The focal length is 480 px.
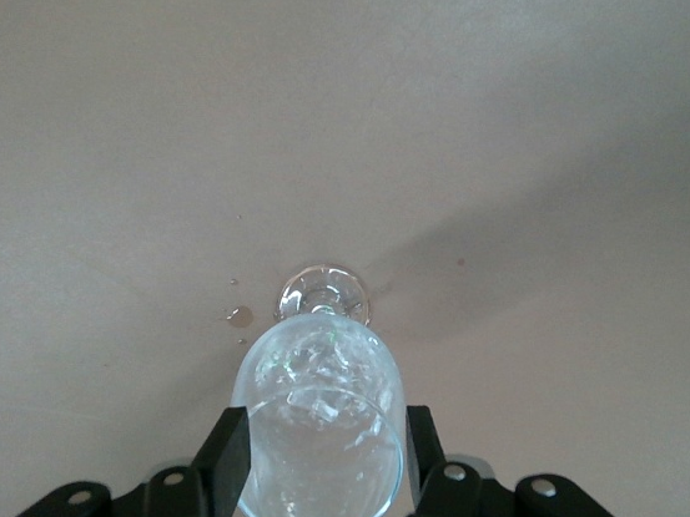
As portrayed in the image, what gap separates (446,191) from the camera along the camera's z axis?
0.35m

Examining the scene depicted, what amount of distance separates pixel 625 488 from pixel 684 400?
9.0cm

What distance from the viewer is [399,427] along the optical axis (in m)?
0.18

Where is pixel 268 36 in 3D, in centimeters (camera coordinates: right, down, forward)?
(-5.2, -15.3, 33.1)

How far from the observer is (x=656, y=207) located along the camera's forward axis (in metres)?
0.36

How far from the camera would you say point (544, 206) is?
35.6 cm

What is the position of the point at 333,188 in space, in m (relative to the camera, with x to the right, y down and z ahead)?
(-0.008, -0.051, 0.351)

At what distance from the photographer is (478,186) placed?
352mm

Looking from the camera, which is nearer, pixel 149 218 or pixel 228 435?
pixel 228 435

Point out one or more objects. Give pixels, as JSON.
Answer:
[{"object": "stemmed glass", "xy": [322, 434]}]

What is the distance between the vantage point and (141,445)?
387 millimetres

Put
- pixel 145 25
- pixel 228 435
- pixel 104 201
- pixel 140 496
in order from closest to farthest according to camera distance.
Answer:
1. pixel 140 496
2. pixel 228 435
3. pixel 145 25
4. pixel 104 201

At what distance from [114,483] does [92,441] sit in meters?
0.04

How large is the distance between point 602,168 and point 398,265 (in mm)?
168

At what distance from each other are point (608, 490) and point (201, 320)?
366 mm

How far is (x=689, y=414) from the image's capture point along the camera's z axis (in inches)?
15.36

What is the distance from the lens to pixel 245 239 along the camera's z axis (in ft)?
1.17

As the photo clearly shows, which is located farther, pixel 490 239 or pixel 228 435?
pixel 490 239
